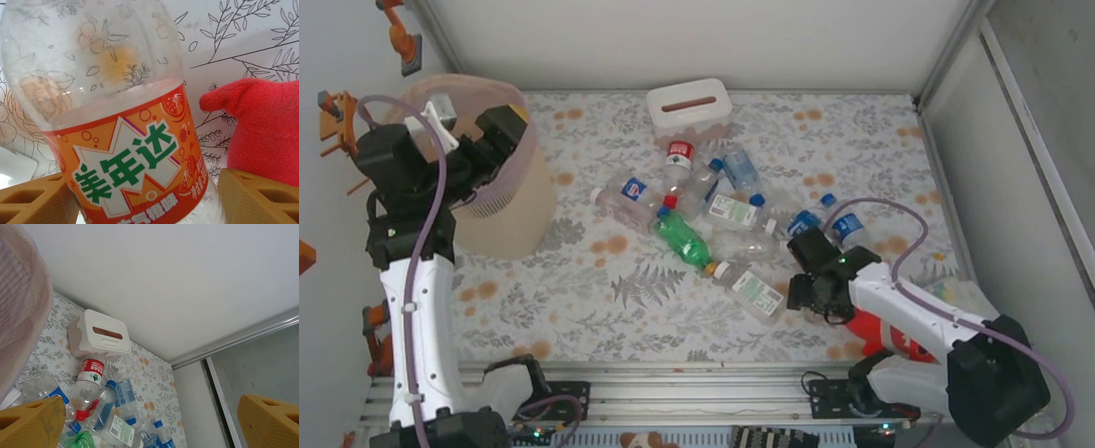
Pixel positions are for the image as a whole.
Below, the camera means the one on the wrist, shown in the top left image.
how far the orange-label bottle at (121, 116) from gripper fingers About 1.8 inches straight-line.
